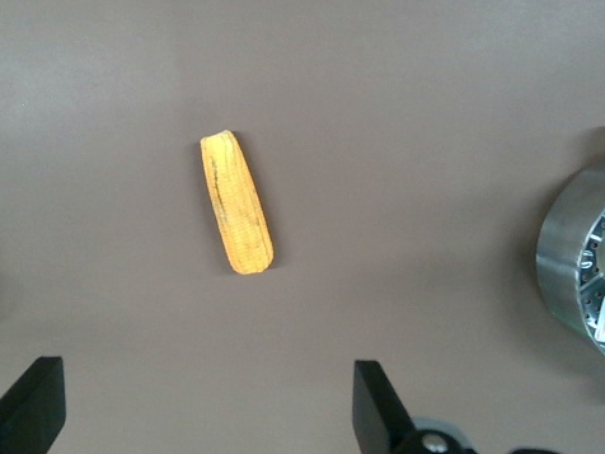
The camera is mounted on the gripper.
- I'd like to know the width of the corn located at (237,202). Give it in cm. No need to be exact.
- The breadth of the corn located at (237,202) is about 5 cm.
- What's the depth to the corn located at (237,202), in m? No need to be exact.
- From where the picture was taken, the corn located at (237,202) is about 0.51 m away.
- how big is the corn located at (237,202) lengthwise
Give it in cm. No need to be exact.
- The actual length of the corn located at (237,202) is close to 15 cm.
